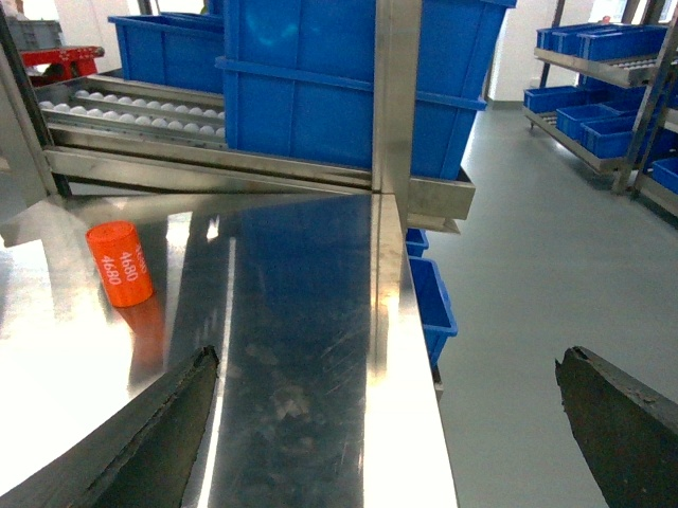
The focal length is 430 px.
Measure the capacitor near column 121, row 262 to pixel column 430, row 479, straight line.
In the real scene, the capacitor near column 121, row 262 and pixel column 430, row 479 are separated by 35.6 cm, point to point.

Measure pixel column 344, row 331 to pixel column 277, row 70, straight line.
In the real scene, pixel column 344, row 331 and pixel column 277, row 70 are separated by 51.6 cm, point to point.

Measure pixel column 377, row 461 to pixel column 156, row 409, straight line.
In the real scene, pixel column 377, row 461 and pixel column 156, row 409 are separated by 25.7 cm, point to point.

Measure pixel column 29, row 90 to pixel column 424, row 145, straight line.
In the real scene, pixel column 29, row 90 and pixel column 424, row 145 are separated by 67.5 cm, point to point.

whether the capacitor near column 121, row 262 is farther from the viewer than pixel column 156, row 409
Yes.

